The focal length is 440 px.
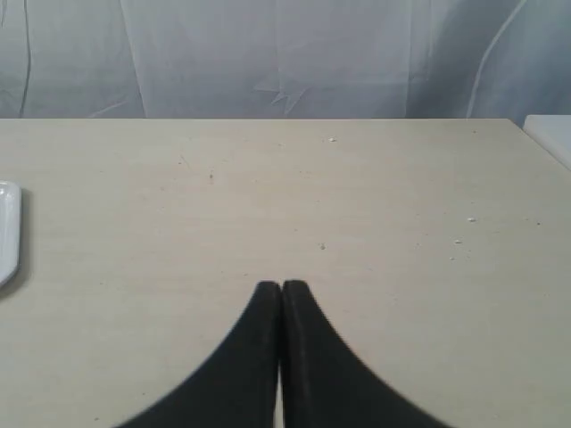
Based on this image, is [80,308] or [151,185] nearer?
[80,308]

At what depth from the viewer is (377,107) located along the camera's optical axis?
75.8 cm

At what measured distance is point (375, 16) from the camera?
68.1cm

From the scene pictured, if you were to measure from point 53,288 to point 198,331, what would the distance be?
0.14 metres

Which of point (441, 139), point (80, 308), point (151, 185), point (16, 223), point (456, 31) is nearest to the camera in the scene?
point (80, 308)

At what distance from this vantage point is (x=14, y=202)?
459 mm

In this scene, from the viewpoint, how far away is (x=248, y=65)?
716mm

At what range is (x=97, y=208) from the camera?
0.47 metres

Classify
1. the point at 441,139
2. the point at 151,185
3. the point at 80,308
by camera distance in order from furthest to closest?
the point at 441,139 > the point at 151,185 > the point at 80,308

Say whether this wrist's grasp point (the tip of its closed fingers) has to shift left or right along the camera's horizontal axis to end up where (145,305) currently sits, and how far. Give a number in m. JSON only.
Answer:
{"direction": "left", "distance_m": 0.111}

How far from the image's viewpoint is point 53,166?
0.55 meters

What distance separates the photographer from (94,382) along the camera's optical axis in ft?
0.98

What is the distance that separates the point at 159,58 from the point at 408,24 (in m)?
0.40

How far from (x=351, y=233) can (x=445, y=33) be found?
0.43m

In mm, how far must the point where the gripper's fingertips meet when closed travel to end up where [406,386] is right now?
220

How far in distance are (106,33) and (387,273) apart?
0.57 meters

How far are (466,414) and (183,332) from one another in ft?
0.66

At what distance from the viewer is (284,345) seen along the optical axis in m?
0.10

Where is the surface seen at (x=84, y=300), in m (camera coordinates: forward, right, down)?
(0.360, -0.162, 0.085)

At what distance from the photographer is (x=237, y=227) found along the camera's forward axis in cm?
44.5

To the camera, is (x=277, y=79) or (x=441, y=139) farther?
(x=277, y=79)

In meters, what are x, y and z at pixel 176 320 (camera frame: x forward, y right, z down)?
(0.344, -0.084, 0.097)

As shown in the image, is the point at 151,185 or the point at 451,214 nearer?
the point at 451,214

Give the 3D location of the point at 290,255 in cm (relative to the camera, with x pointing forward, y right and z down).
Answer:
(41.0, 0.6, 5.6)

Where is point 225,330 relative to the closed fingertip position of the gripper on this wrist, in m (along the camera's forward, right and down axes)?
(0.216, -0.044, 0.071)

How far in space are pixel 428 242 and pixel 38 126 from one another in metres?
0.56

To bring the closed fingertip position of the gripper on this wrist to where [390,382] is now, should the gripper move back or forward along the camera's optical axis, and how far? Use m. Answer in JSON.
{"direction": "forward", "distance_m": 0.182}
